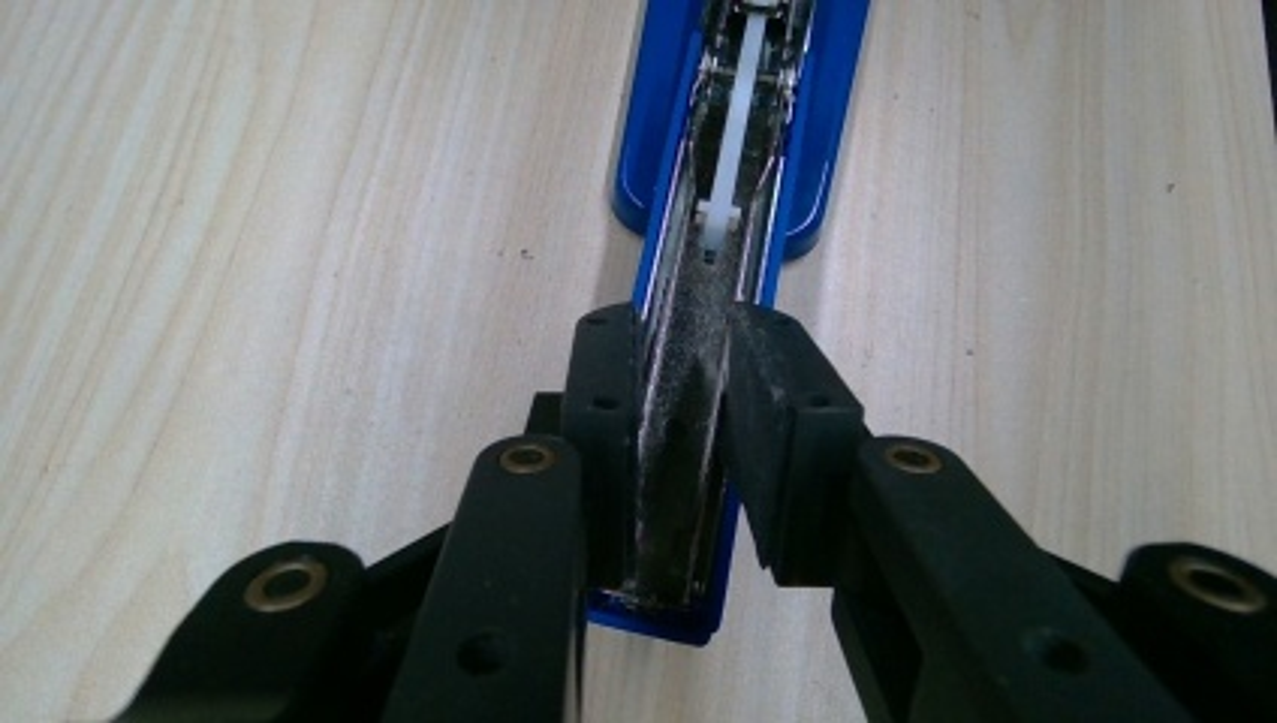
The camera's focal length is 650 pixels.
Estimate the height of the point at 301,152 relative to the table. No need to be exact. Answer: 0.00m.
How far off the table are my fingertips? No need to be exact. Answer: 0.03m.
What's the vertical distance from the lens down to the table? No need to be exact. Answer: 0.14m.
